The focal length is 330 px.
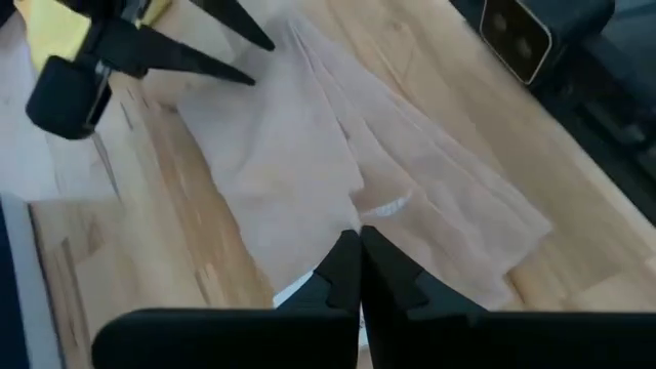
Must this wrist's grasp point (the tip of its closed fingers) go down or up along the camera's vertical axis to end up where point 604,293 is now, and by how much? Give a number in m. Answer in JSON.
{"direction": "down", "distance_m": 0.030}

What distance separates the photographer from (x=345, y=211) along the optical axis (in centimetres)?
20.5

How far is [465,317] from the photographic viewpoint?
0.040 m

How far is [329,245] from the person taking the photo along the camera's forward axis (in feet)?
0.672

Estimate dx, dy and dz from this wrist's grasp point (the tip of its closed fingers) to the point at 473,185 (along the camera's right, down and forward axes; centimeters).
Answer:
(6.8, -2.1, 7.2)

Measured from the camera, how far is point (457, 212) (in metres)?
0.182

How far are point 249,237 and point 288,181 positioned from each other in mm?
47

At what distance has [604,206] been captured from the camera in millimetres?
158

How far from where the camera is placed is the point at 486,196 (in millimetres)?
178

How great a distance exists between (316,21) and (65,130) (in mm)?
173

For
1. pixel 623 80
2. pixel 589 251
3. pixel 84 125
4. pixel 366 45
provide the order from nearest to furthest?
pixel 623 80, pixel 589 251, pixel 84 125, pixel 366 45

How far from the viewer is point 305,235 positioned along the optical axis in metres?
0.212

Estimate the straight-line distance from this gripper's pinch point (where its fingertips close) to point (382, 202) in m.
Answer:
0.092

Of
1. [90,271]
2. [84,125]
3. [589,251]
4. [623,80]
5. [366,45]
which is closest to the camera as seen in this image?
[623,80]

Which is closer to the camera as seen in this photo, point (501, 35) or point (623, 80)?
point (623, 80)

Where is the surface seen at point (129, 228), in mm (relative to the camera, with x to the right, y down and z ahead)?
(-167, 33, 273)

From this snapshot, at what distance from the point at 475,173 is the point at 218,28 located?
233 millimetres

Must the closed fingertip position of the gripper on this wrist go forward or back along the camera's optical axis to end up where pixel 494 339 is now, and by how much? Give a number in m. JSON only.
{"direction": "back", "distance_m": 0.074}

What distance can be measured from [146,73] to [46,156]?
21.6 cm

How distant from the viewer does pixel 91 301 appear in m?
0.274

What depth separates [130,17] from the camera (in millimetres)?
195

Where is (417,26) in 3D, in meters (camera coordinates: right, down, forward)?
(0.056, -0.103, 0.211)

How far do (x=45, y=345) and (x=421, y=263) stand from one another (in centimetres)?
30.7

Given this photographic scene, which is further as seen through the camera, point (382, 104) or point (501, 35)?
point (382, 104)

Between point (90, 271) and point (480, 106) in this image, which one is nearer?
point (480, 106)

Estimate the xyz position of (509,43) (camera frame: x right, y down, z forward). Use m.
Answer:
(0.088, -0.071, 0.162)

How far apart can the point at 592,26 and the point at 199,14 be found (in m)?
0.283
